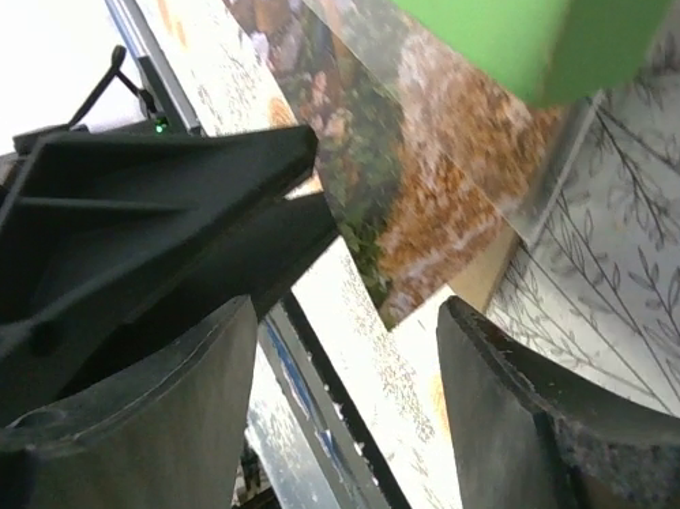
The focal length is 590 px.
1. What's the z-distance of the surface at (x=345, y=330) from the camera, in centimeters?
29.1 centimeters or so.
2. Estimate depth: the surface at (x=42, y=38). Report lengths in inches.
Estimated at 27.9 inches.
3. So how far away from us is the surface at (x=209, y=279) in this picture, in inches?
It's about 6.9 inches away.
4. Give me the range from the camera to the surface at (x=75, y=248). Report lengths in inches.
6.2 inches from the camera.
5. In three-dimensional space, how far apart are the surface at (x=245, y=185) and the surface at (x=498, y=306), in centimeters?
It comes to 7.5 centimeters.
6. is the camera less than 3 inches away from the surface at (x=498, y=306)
No
